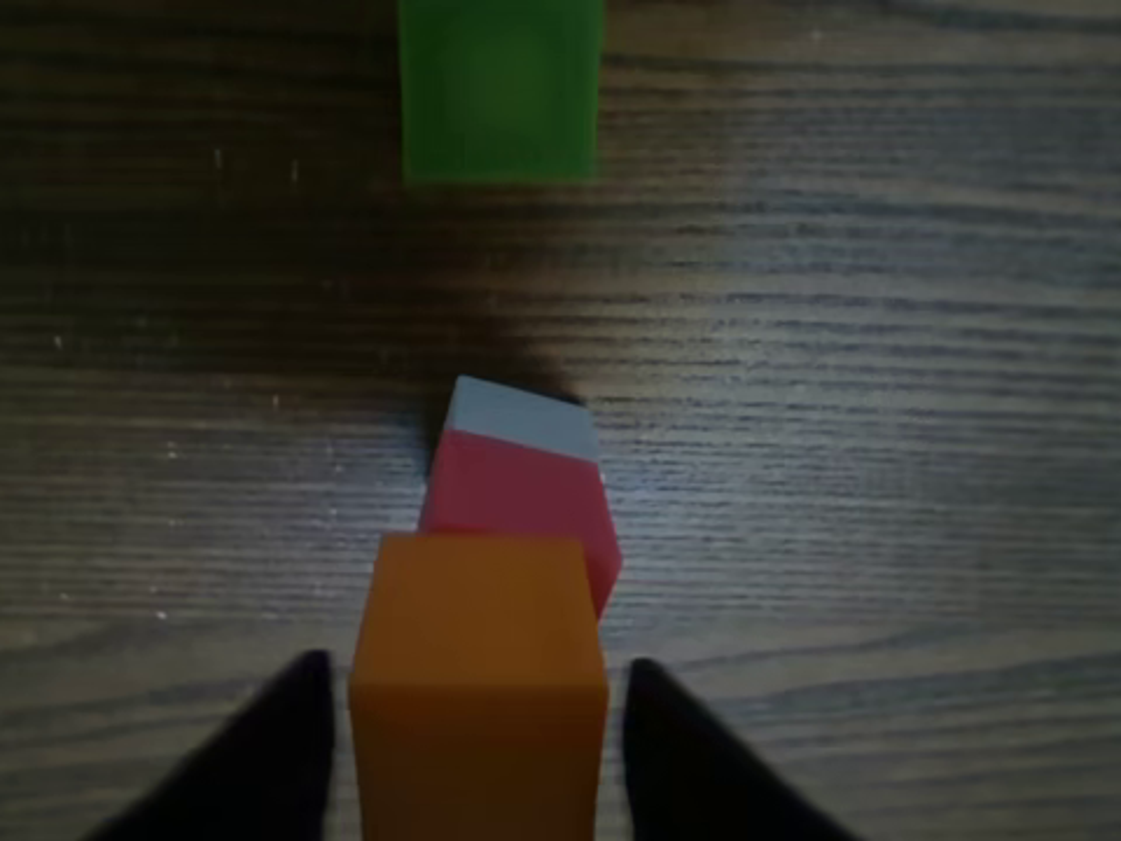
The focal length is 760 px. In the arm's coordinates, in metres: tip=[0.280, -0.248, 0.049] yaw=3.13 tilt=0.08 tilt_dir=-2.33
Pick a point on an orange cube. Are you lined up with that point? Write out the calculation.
Orange cube: at (477, 676)
Where the gripper would land: (471, 702)
Gap right in the image: about 0.001 m
Gap up in the image: about 0.017 m
Image right, in the arm's axes = (cos(yaw), sin(yaw)) = (cos(3.13), sin(3.13)) = (-1.000, 0.012)
Image up, in the arm's axes = (-sin(yaw), cos(yaw)) = (-0.012, -1.000)
Move = gap right * image right + gap up * image up = 0.001 * (-1.000, 0.012) + 0.017 * (-0.012, -1.000) = (-0.001, -0.017) m
Goal = tip + move = (0.280, -0.248) + (-0.001, -0.017) = (0.279, -0.265) m
Length of the move = sqrt((-0.001)^2 + (-0.017)^2) = 0.017 m
Lined up (within 0.02 m)? 0.017 < 0.02, so yes
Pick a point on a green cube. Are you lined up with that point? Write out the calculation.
Green cube: at (498, 57)
Where the gripper would land: (471, 702)
Gap right in the image: about 0.004 m
Gap up in the image: about 0.076 m
Image right, in the arm's axes = (cos(yaw), sin(yaw)) = (cos(3.13), sin(3.13)) = (-1.000, 0.012)
Image up, in the arm's axes = (-sin(yaw), cos(yaw)) = (-0.012, -1.000)
Move = gap right * image right + gap up * image up = 0.004 * (-1.000, 0.012) + 0.076 * (-0.012, -1.000) = (-0.005, -0.076) m
Goal = tip + move = (0.280, -0.248) + (-0.005, -0.076) = (0.275, -0.324) m
Length of the move = sqrt((-0.005)^2 + (-0.076)^2) = 0.076 m
Lined up (within 0.02 m)? 0.076 >= 0.02, so no
